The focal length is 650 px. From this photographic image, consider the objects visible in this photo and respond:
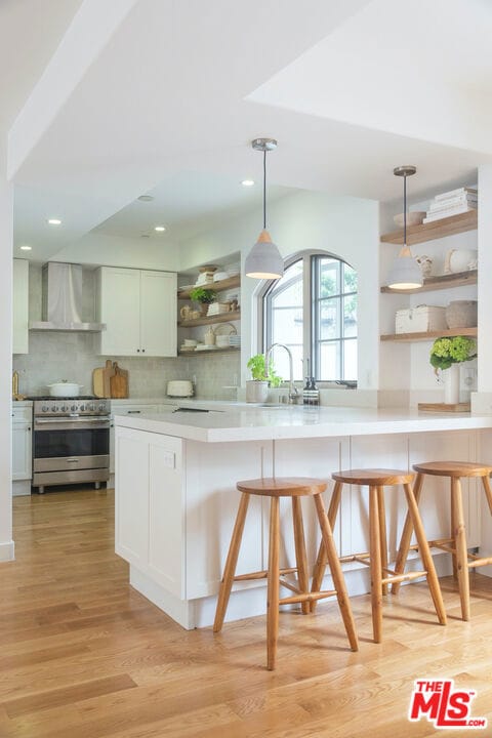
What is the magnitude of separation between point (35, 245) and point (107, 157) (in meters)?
2.65

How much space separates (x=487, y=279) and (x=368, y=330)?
1.08 m

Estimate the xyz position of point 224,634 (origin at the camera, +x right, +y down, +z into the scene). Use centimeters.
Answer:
(-9, 112, 274)

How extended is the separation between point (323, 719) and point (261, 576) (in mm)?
802

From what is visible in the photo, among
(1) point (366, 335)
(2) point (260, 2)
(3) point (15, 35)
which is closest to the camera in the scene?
(2) point (260, 2)

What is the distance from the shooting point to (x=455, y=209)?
12.3 ft

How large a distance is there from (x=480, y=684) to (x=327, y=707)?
0.58 metres

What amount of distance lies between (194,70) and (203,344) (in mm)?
4626

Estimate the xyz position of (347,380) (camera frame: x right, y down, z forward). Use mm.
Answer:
(803, 93, 5113)

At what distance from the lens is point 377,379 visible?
4.40 meters

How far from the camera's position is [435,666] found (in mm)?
2430

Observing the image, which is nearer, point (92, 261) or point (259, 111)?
point (259, 111)

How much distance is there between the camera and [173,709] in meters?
2.11

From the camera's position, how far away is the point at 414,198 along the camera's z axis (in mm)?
4262

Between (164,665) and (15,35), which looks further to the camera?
(15,35)

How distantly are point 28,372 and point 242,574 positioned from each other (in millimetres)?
4746

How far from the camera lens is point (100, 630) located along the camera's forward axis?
2.78 metres

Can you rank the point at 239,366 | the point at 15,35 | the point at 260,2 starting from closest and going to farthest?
1. the point at 260,2
2. the point at 15,35
3. the point at 239,366

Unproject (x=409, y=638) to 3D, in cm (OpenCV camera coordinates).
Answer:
(68, 112, 271)

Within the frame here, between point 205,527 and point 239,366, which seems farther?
point 239,366

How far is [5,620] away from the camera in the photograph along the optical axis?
2.90 metres

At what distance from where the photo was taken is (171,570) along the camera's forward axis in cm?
281

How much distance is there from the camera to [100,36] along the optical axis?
2.38 meters
